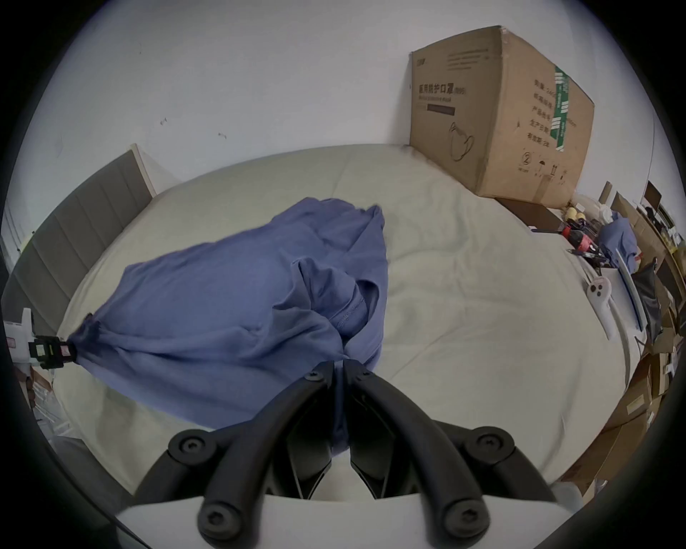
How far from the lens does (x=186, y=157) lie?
76.0 centimetres

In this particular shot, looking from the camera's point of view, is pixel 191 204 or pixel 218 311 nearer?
pixel 218 311

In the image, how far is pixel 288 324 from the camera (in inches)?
7.41

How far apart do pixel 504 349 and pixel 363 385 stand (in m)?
0.220

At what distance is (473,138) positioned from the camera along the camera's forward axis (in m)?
0.404

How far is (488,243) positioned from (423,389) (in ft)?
0.952

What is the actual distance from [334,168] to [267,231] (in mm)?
372

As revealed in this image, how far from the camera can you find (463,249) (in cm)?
30.1

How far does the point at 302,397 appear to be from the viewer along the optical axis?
0.070 meters

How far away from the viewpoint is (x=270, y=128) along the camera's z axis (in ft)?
2.502

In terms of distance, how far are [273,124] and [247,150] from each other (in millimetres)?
188

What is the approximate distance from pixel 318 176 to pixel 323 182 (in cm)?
5.7

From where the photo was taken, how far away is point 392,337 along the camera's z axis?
0.213 meters

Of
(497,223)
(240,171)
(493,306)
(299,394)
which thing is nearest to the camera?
(299,394)

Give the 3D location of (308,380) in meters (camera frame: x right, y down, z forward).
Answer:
(-0.016, 0.047, 0.083)

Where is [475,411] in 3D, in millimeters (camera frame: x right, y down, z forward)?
(133, 138, 146)

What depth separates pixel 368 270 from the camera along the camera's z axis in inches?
10.00

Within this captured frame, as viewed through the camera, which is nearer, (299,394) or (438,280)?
(299,394)

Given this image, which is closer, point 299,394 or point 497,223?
point 299,394

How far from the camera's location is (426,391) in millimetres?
170

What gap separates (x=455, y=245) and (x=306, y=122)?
882mm

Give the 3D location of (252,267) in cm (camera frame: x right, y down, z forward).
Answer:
(-13.5, -1.2, 28.4)

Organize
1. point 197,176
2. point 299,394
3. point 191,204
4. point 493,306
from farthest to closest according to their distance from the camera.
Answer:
point 197,176
point 191,204
point 493,306
point 299,394
